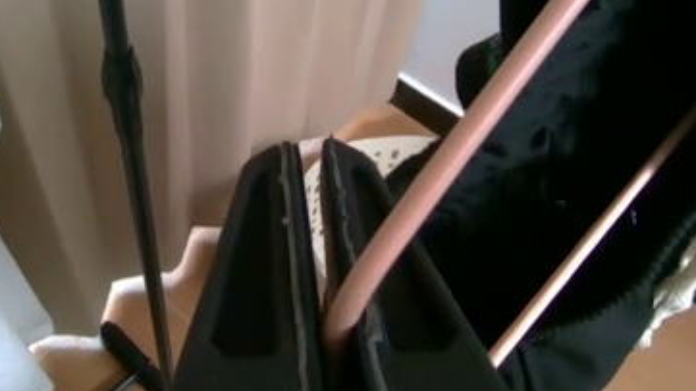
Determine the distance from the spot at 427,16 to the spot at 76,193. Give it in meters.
About 0.998 meters

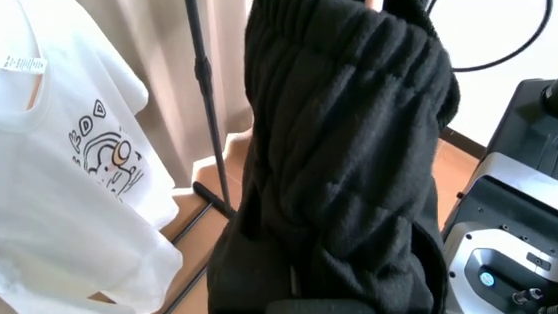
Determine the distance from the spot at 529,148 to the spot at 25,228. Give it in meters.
About 0.688 meters

